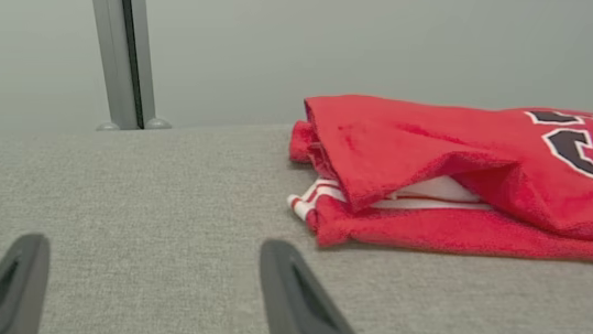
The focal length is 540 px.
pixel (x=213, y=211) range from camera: 12.7 inches.
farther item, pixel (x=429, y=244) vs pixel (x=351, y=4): Pixel (x=351, y=4).
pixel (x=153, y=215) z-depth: 12.3 inches.
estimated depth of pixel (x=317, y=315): 3.6 inches.
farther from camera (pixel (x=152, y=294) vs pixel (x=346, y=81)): Pixel (x=346, y=81).
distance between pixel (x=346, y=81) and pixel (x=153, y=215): 18.7 inches.
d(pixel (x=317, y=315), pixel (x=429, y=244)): 8.6 inches.
